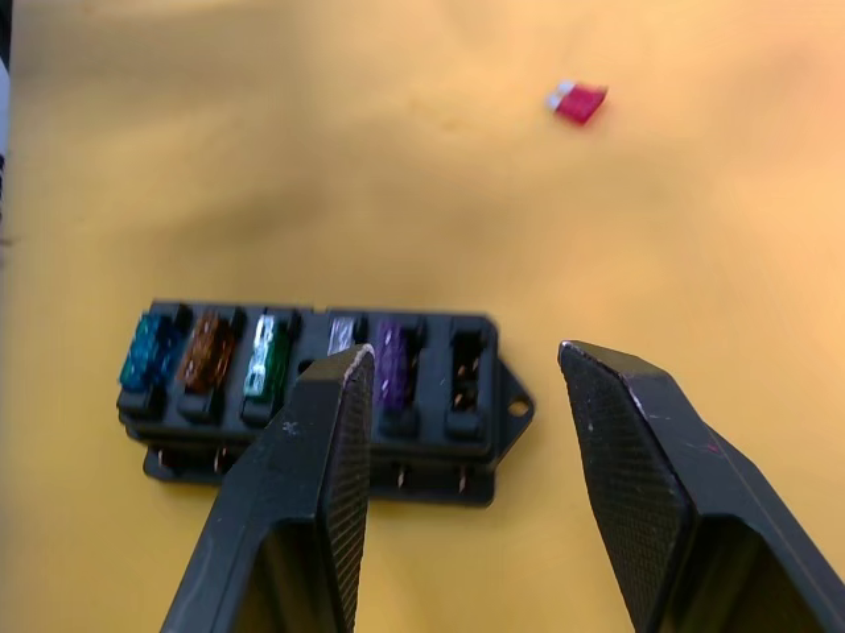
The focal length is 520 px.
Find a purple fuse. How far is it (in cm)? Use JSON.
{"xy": [391, 352], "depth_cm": 12.3}
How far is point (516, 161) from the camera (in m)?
0.183
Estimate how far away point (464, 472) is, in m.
0.124
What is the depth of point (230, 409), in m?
0.124
